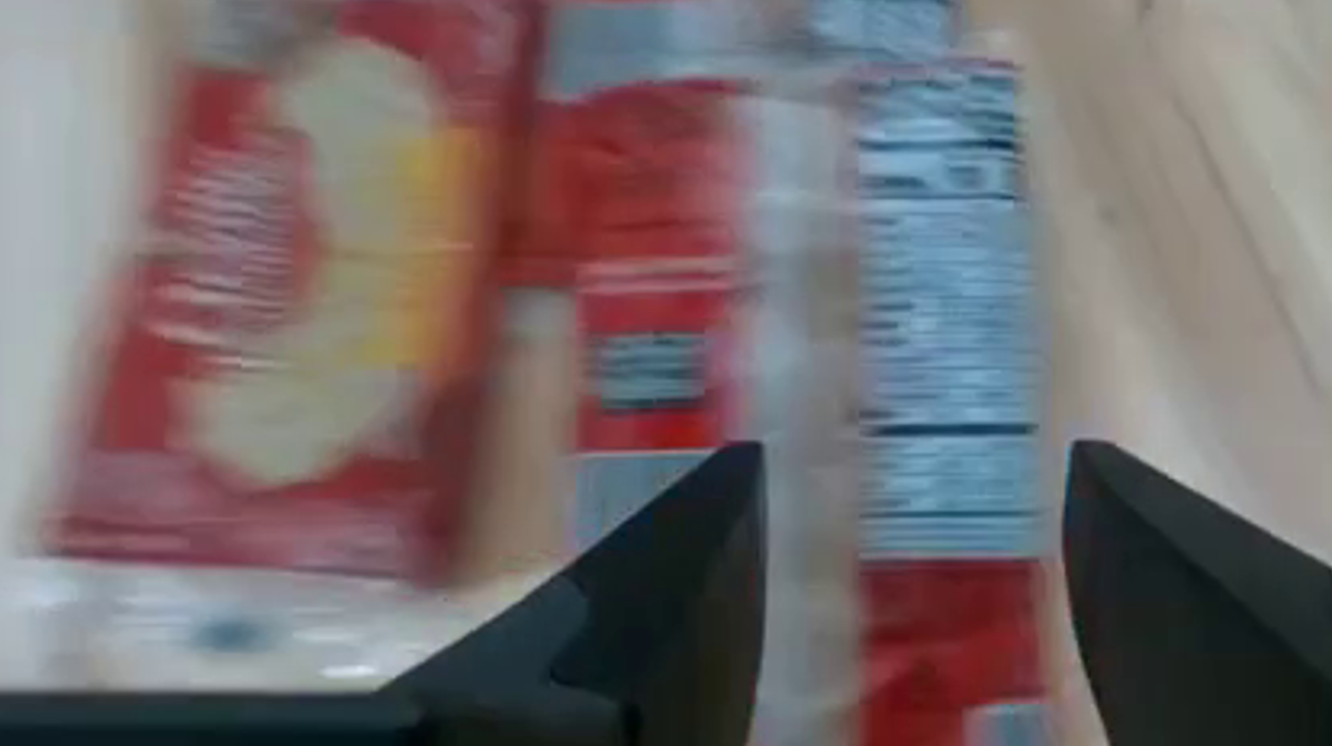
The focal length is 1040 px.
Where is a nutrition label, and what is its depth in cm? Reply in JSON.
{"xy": [953, 374], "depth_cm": 21.7}
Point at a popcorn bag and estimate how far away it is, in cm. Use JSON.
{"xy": [268, 477], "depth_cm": 24.6}
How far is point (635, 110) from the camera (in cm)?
26.1
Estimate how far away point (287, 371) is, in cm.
25.7
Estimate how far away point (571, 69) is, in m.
0.28
